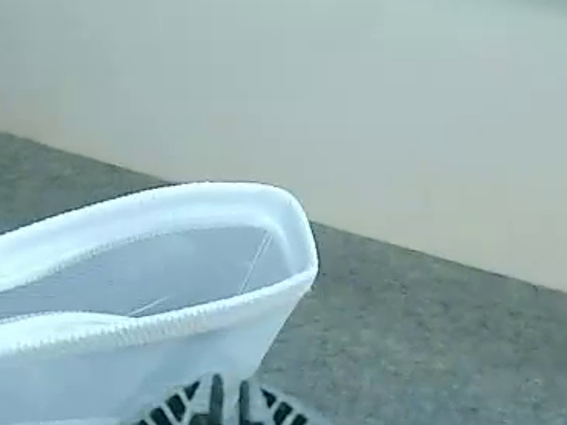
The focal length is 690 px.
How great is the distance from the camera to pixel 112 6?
530 mm

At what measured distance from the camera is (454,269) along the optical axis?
52.8 cm

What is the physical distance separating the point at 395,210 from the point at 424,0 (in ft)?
0.505

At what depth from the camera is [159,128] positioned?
56.1cm

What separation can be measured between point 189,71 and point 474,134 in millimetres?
216

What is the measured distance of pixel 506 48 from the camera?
471mm

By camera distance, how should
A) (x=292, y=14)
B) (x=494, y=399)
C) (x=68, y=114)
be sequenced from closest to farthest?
(x=494, y=399) → (x=292, y=14) → (x=68, y=114)

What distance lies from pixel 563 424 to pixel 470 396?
57 mm

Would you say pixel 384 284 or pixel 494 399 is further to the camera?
pixel 384 284

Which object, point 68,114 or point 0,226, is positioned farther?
point 68,114

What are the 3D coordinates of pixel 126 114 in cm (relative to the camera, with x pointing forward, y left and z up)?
(56.4, 12.6, 7.9)

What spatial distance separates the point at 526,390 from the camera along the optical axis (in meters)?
0.434

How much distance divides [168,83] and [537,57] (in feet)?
0.876

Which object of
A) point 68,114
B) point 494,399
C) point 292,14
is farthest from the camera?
point 68,114

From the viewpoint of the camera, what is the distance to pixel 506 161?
0.505 metres

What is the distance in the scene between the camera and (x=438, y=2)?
0.468m

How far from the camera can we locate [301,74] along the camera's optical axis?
0.513m

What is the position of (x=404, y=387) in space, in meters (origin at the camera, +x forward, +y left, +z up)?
(0.417, -0.074, -0.107)

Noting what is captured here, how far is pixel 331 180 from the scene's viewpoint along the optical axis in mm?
539

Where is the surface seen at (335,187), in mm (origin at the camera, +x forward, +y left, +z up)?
(540, -41, 19)

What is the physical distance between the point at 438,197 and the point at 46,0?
0.334m

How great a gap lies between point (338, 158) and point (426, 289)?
11.9cm
